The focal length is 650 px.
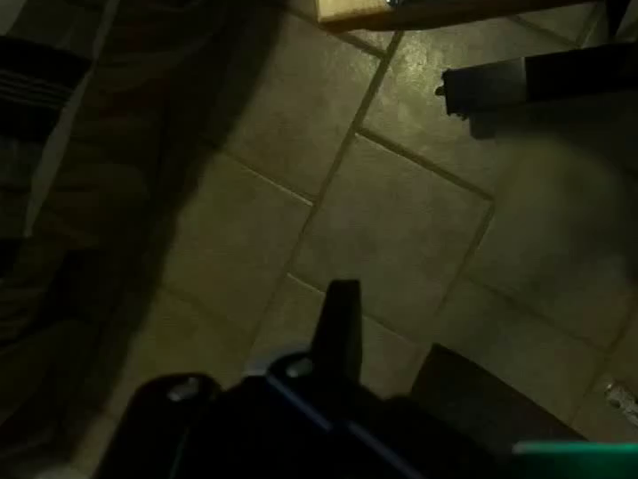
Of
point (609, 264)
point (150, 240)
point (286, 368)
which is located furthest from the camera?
point (150, 240)

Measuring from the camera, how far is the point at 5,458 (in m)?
1.53

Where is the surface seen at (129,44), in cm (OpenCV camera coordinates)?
(-30.3, -31.8, 110.6)

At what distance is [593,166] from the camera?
1.11 metres

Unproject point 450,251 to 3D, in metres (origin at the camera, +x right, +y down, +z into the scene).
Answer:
(0.251, 0.023, 1.226)

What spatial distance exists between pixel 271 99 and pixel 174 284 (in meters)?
0.44

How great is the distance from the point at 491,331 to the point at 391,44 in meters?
0.58

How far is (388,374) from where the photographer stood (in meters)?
1.30

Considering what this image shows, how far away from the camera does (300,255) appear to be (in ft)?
4.37

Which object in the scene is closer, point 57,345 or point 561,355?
point 561,355

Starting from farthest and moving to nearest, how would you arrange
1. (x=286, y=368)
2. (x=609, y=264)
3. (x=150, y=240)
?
1. (x=150, y=240)
2. (x=609, y=264)
3. (x=286, y=368)

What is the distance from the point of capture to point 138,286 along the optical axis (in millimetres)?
1467

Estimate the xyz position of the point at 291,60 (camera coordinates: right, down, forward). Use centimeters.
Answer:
(-5.2, -35.0, 128.2)

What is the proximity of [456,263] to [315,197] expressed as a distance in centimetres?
30.9

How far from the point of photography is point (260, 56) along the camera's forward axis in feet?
4.28

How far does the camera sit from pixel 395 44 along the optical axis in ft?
3.95

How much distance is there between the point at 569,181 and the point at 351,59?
470 mm

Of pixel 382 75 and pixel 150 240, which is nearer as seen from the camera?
pixel 382 75

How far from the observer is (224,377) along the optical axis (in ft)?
4.68

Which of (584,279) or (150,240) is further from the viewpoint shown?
(150,240)

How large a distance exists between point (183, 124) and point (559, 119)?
74.8 cm

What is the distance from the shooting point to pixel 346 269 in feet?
4.27

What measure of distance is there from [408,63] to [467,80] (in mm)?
156
